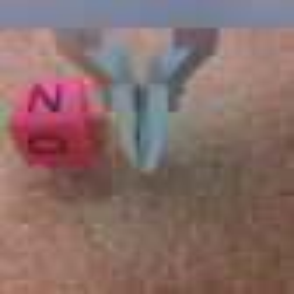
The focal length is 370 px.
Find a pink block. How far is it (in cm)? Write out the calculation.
Location: (54, 120)
Edges: (50, 78), (50, 162)
Size in the image = 162 − 78 = 84 px
Real size ≈ 4.5 cm
Depth = focal length × real size / size in the image = 370 × 4.5 / 84 = 19.8 cm
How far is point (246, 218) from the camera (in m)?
0.183
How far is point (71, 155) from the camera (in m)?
0.201
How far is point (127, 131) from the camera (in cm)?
16.1
